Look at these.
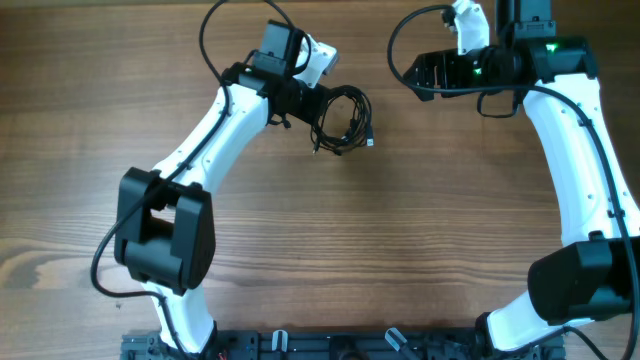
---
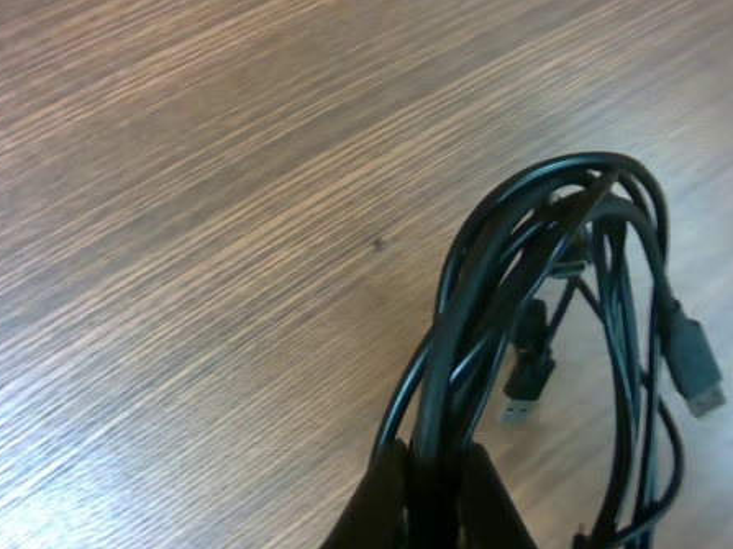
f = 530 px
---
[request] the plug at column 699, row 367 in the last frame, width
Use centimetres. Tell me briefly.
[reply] Around 1.4cm across.
